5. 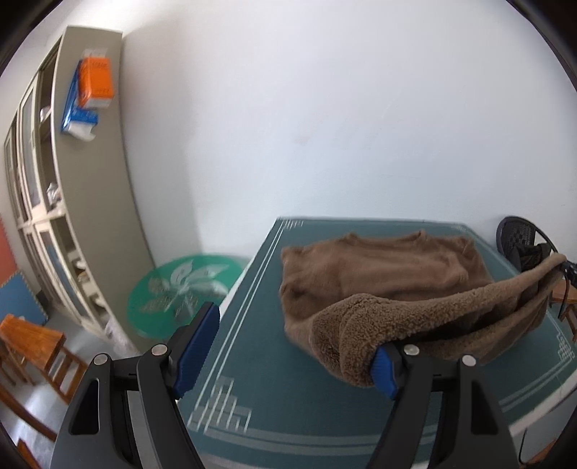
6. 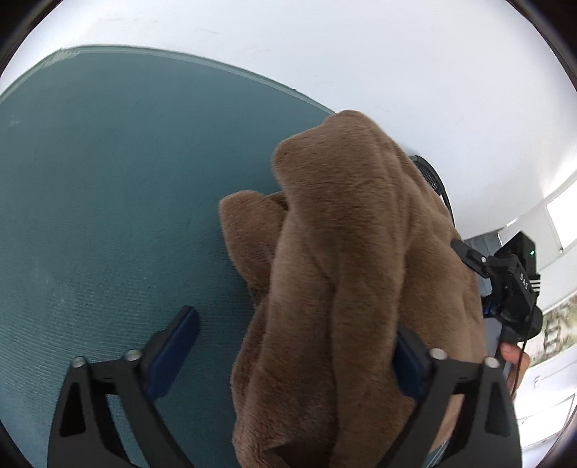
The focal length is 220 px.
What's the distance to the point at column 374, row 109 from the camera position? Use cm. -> 46.1
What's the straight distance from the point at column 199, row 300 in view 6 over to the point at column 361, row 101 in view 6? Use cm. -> 55.1
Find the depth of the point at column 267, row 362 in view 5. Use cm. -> 27.1
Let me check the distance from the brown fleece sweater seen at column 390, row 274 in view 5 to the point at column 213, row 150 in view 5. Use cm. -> 70.4
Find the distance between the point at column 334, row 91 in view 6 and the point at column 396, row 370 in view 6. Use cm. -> 53.6
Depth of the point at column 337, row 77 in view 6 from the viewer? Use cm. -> 37.9
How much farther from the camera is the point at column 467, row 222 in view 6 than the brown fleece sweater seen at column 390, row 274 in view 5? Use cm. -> 55.1
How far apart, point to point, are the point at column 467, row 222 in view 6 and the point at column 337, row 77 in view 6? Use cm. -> 111.9
